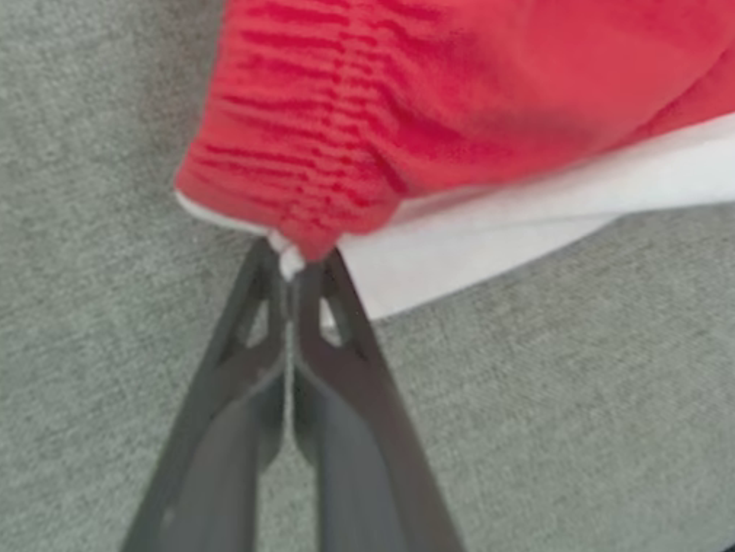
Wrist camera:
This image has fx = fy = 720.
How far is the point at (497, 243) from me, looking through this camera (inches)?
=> Depth: 5.0 in.
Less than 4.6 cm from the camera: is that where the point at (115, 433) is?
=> nope
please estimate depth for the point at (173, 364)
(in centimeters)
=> Approximately 10.9 cm.
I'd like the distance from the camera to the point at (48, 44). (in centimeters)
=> Somewhere near 9.6 cm.
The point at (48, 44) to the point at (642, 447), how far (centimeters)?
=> Around 13.1 cm, point to point.
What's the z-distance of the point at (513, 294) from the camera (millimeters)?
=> Maybe 130 mm.
